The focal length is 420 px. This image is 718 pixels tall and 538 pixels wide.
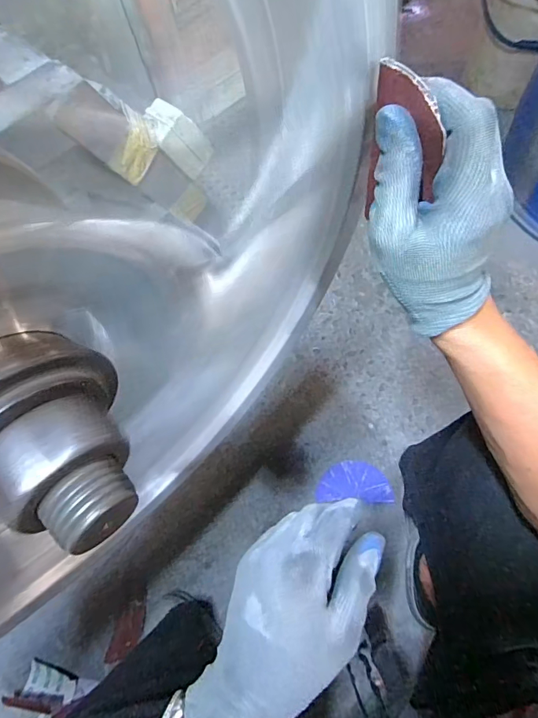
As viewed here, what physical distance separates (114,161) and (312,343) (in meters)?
0.591

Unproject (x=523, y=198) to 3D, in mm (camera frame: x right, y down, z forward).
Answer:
(591, -373, 948)

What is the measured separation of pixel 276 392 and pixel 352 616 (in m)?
0.616

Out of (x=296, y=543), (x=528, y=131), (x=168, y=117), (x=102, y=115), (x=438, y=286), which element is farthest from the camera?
(x=528, y=131)

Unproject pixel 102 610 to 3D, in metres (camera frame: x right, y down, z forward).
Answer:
(-0.289, 0.435, 0.784)

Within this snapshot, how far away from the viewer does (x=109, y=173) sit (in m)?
0.452

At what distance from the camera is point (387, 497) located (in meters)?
0.798

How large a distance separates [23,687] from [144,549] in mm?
260

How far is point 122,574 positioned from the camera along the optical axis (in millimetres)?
802

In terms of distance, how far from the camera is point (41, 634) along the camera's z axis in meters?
0.797

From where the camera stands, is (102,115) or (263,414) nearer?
(102,115)

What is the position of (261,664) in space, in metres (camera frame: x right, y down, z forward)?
(-0.005, 0.191, 0.283)

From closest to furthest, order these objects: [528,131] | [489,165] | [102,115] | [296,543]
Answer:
1. [489,165]
2. [296,543]
3. [102,115]
4. [528,131]

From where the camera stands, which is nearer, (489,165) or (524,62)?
(489,165)

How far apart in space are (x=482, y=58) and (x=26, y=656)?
1.646 m

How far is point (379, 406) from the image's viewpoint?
88.1cm

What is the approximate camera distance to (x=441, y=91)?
0.207 metres

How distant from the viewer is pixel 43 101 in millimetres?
369

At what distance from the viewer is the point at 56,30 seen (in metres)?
0.830

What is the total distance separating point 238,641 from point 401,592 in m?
0.557

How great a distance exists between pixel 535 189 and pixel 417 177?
2.902 ft

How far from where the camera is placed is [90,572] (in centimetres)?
80.0

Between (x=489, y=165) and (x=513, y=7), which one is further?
(x=513, y=7)
